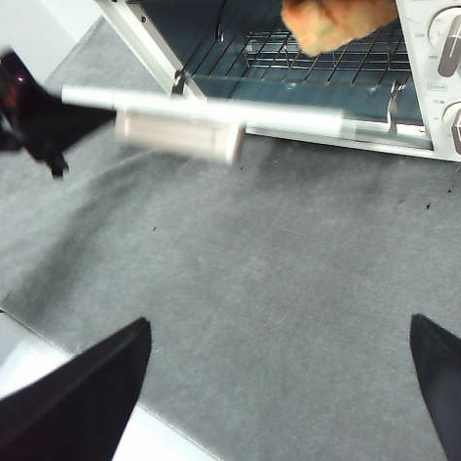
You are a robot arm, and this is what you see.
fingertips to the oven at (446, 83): 0.239 meters.
